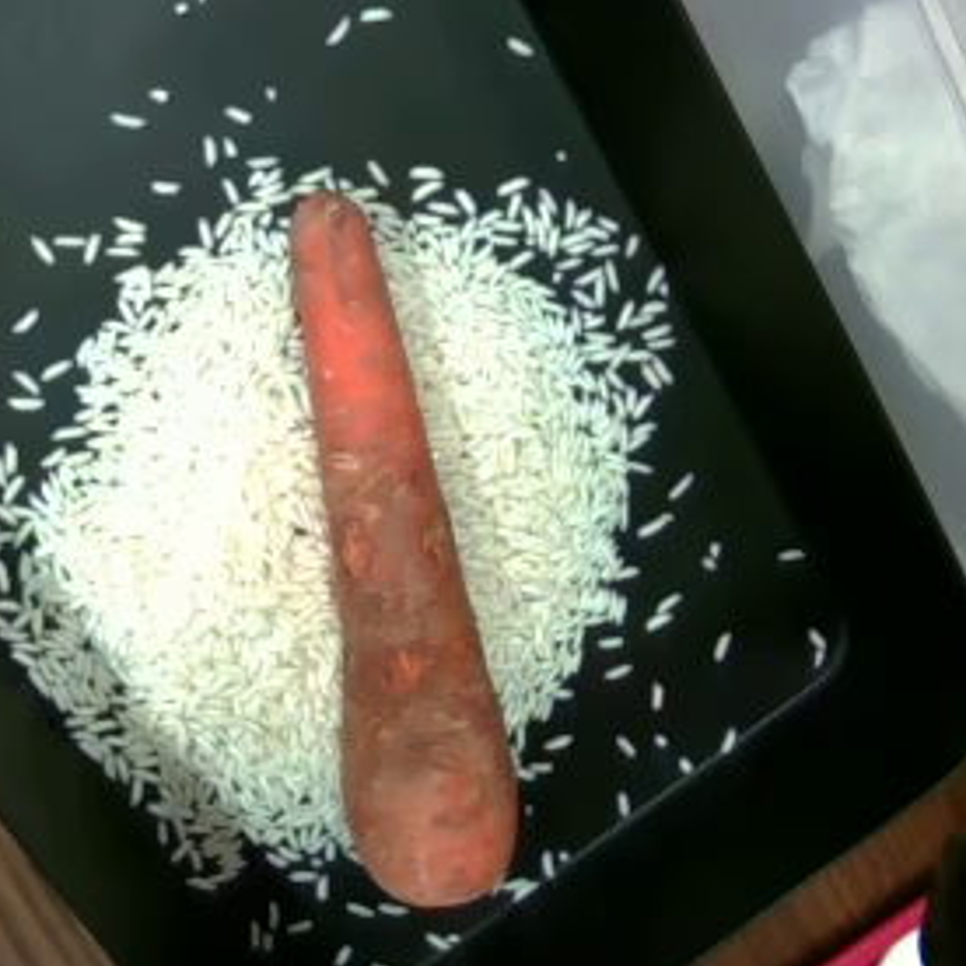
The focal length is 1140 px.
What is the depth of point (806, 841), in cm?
25.1
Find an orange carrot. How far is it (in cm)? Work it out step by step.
Location: (432, 799)
Endpoints: (346, 197), (447, 904)
Size in pixels = √((447 - 346)² + (904 - 197)²) = 714 px
Actual size ≈ 14.1 cm
Depth = focal length × actual size / size in pixels = 1140 × 14.1 / 714 = 22.5 cm
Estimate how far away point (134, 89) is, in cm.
22.7
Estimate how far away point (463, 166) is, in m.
0.243
